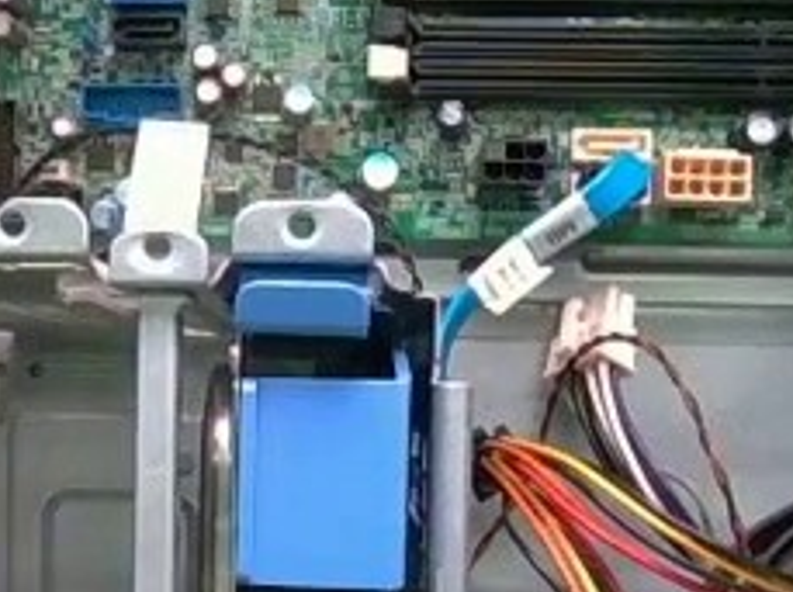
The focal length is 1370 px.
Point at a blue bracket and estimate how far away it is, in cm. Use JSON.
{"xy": [320, 451], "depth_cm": 17.3}
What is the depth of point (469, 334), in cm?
32.1
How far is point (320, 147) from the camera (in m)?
0.310
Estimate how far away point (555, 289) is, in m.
0.317
